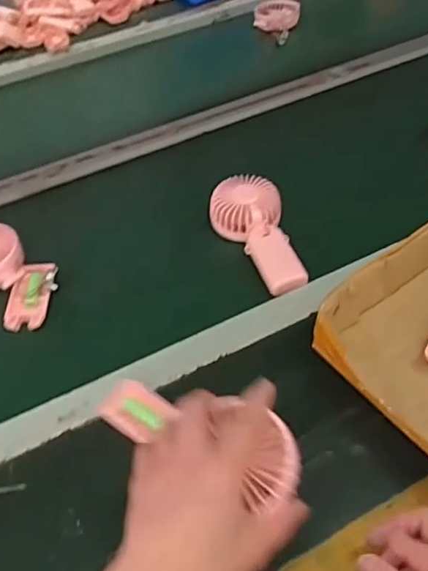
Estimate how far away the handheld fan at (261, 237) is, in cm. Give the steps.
Edges: (234, 175), (278, 296)
Physical size ≈ 15.4 cm
Apparent size = √((278 − 234)² + (296 − 175)²) = 129 px
Focal length ≈ 570 px
Distance from the camera = focal length × physical size / apparent size = 570 × 15.4 / 129 = 68.0 cm
